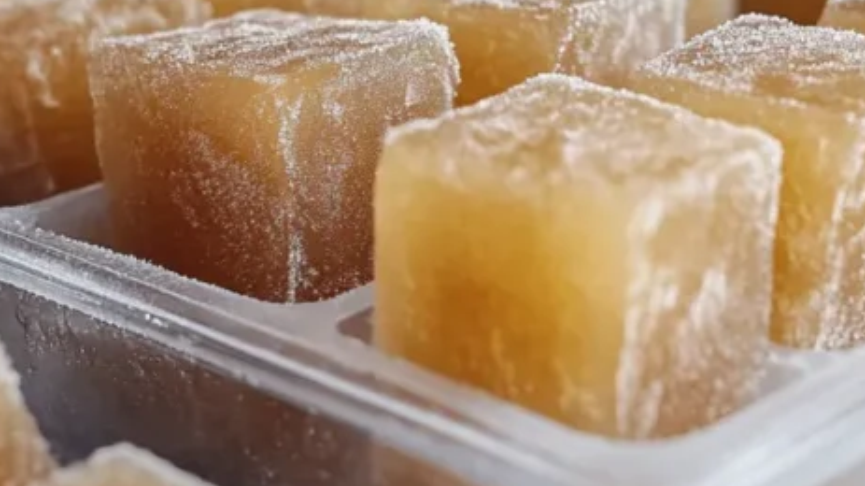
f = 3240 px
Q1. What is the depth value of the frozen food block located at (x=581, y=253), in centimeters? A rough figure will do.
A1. 31 cm

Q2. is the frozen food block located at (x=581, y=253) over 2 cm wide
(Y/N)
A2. Y

